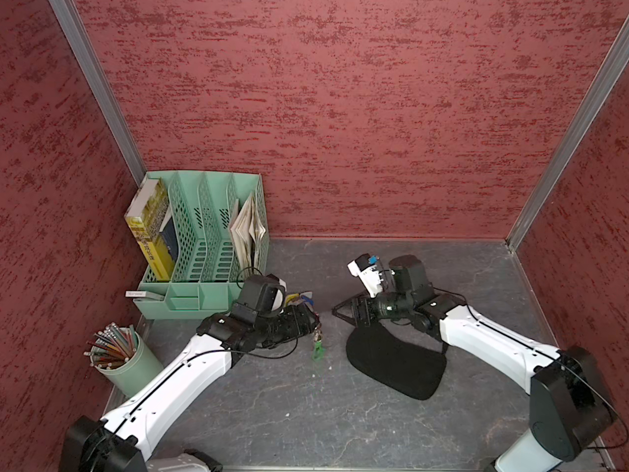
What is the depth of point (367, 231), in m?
1.253
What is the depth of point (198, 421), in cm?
85.5
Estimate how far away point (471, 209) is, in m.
1.174
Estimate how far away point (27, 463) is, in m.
0.676
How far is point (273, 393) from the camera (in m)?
0.898
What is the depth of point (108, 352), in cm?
82.2
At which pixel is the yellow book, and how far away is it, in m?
(146, 213), 0.929 m
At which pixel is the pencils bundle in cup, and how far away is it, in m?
(110, 346), 0.825 m
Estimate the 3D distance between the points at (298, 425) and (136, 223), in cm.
64.4
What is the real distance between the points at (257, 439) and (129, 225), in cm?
61.8
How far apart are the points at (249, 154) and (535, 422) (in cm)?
90.6
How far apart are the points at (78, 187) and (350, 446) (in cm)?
85.0
